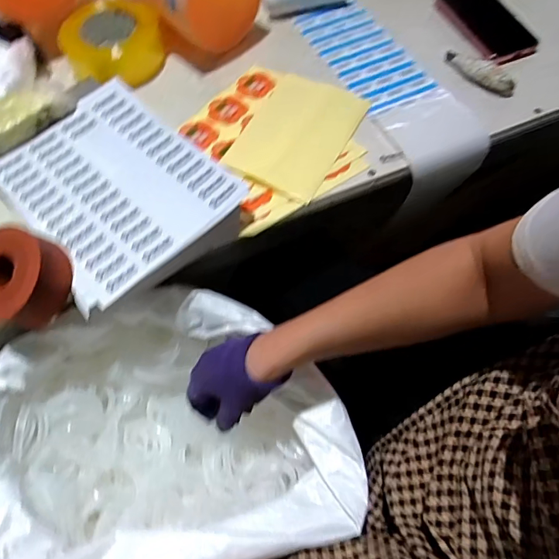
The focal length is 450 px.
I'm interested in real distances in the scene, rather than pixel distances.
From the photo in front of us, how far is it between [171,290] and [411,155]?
338 mm

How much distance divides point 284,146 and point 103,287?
0.340 m

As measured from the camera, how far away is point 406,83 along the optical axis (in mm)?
650

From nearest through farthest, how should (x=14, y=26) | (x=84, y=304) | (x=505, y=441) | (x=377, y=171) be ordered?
(x=505, y=441)
(x=84, y=304)
(x=377, y=171)
(x=14, y=26)

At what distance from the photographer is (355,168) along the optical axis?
58.3 centimetres

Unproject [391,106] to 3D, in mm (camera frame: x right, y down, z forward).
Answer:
(145, -225, 621)

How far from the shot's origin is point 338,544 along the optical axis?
0.449 meters

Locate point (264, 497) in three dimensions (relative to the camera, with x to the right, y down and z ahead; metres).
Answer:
(-0.018, 0.256, 0.518)

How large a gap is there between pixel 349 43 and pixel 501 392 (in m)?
0.533

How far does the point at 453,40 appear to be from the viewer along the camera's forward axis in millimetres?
679

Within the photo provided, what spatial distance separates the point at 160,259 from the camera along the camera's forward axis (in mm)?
477

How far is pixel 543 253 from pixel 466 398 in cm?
18.7

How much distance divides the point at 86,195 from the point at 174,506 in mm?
374

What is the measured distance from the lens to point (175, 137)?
561 mm

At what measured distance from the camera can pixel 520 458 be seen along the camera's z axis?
374mm

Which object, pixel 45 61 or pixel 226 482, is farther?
pixel 45 61

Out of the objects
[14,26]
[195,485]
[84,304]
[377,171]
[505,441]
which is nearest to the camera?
[505,441]

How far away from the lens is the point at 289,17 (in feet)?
2.401

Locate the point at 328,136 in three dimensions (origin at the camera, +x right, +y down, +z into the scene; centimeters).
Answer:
(6.7, -20.0, 66.0)

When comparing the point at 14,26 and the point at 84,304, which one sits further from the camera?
the point at 14,26

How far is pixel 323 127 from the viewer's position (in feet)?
2.153

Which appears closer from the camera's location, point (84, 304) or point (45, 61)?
point (84, 304)

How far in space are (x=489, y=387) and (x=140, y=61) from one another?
63.4 centimetres
